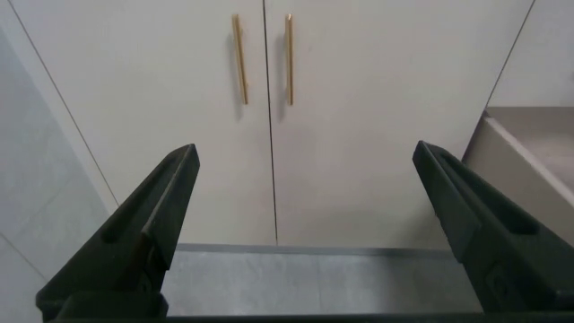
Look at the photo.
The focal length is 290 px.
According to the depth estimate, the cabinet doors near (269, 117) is 56.6 cm from the camera.
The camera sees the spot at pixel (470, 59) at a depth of 48.3 cm.
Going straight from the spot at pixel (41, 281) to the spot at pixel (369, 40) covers 75.7 cm.
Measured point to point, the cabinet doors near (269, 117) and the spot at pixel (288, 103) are 6.3 cm apart.
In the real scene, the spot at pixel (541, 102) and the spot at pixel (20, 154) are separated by 95.0 cm, point to point.
